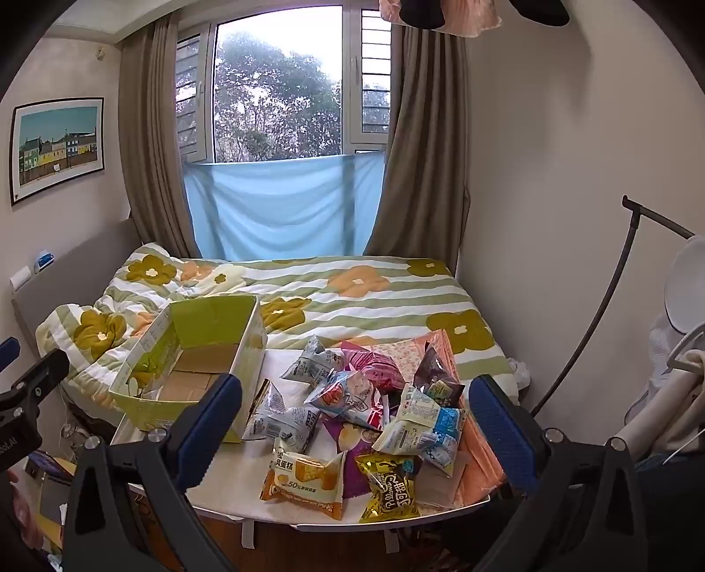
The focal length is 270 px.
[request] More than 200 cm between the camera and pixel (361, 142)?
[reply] No
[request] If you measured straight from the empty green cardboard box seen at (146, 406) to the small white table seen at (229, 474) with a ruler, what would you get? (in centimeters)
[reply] 17.7 cm
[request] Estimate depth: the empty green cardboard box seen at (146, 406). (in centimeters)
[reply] 31.7 cm
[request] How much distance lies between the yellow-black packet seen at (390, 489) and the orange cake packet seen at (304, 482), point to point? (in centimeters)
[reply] 11.7 cm
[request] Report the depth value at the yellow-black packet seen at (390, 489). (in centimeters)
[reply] 30.3 cm
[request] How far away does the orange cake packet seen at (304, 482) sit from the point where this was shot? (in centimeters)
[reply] 30.5 cm
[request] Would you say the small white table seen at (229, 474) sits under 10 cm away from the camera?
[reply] No
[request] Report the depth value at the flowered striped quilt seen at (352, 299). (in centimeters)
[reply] 116.6 cm
